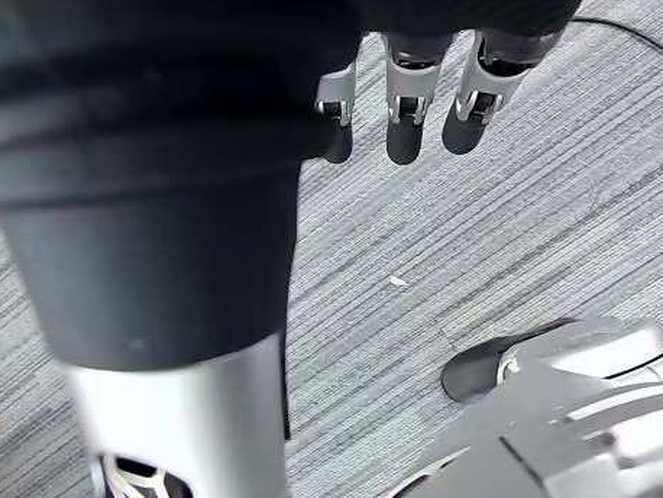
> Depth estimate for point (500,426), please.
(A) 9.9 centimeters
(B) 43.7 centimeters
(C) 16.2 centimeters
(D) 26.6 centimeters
(C) 16.2 centimeters
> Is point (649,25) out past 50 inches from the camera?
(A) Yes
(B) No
(B) No
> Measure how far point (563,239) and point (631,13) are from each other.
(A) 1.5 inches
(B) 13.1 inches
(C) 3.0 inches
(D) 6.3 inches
(B) 13.1 inches
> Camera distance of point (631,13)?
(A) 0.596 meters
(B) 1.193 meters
(A) 0.596 meters
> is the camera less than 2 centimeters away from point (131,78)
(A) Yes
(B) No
(B) No
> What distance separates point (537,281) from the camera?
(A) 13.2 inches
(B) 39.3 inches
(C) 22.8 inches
(C) 22.8 inches
